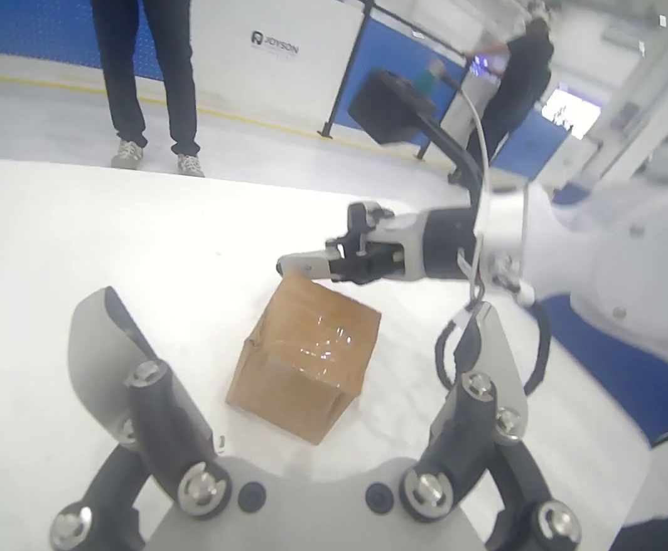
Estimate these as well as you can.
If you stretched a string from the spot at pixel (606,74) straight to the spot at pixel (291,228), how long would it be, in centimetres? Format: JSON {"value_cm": 719.3}
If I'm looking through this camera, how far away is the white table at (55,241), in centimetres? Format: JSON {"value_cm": 26.4}
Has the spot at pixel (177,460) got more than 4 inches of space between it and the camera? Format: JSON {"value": false}
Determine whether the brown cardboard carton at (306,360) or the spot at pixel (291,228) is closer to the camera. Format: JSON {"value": "brown cardboard carton at (306,360)"}
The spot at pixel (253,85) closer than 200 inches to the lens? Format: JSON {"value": true}
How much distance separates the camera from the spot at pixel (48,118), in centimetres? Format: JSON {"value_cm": 158.7}
